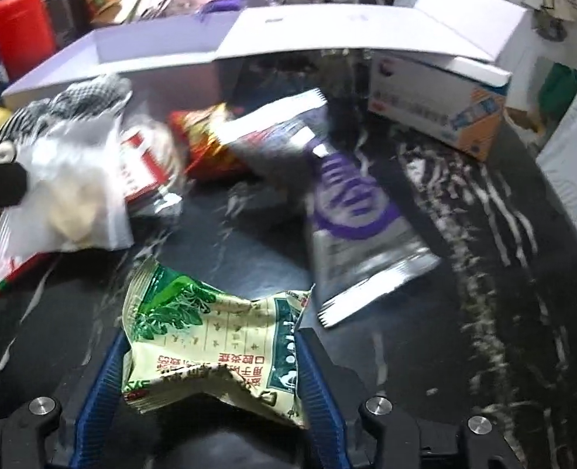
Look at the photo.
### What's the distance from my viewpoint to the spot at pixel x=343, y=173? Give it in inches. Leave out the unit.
6.5

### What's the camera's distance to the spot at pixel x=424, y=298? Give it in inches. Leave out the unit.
6.8

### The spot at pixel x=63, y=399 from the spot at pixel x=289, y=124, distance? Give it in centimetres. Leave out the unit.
15.8

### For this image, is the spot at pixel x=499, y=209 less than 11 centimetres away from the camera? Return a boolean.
false

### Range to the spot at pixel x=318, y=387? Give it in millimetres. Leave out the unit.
86

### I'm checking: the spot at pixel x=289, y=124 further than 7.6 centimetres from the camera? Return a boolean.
true

